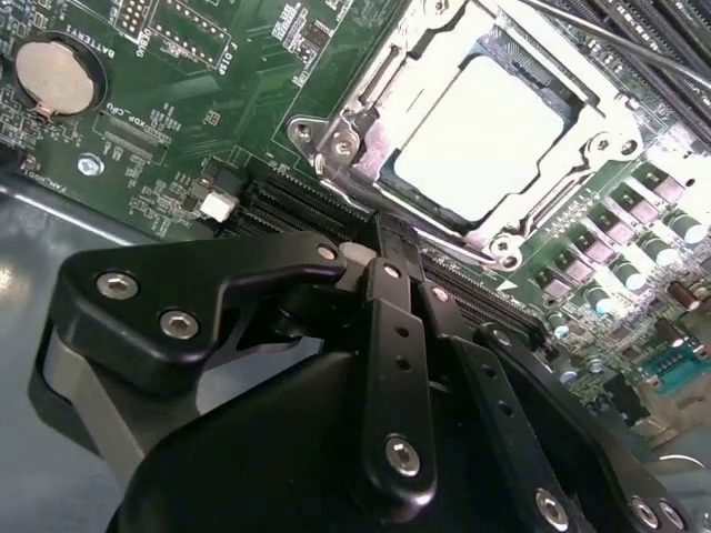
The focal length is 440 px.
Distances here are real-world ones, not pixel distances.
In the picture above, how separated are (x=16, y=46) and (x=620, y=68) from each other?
0.18 m

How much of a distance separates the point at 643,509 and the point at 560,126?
0.11 m

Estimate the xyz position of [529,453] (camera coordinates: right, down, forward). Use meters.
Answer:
(0.031, 0.033, 0.076)

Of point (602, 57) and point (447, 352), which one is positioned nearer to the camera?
point (447, 352)

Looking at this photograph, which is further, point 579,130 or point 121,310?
point 579,130

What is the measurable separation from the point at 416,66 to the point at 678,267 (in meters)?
0.14

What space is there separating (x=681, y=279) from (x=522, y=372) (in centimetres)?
12.6

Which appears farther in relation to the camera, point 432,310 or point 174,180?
point 174,180

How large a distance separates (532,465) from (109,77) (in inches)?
5.79

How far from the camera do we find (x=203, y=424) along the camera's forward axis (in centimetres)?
6.4

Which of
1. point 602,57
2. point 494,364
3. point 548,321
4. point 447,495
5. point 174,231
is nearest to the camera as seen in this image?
point 447,495

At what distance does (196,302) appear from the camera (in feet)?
0.26

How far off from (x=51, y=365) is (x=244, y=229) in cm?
8.5

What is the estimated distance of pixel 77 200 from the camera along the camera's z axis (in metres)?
0.15

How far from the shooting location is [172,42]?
0.12 metres

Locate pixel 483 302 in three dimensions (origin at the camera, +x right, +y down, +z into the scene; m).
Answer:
(0.054, 0.016, 0.184)

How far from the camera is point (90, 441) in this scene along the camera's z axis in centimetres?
7.8

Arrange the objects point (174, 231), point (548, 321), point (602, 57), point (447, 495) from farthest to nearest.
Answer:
point (548, 321), point (174, 231), point (602, 57), point (447, 495)

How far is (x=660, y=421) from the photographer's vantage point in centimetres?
20.3

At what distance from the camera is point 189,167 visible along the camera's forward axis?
0.482ft

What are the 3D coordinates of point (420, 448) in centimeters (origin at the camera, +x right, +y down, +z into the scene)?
(1.0, 2.9, 6.8)

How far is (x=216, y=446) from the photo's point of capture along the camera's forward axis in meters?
0.06

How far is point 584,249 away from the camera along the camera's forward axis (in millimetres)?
169
